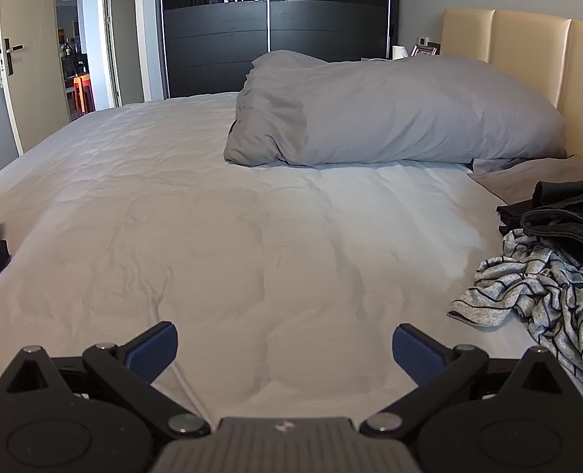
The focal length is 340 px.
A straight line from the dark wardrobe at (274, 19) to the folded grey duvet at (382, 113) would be 191.3 centimetres long.
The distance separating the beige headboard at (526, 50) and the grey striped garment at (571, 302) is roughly 111.5 centimetres.
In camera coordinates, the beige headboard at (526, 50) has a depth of 88.6 centimetres.
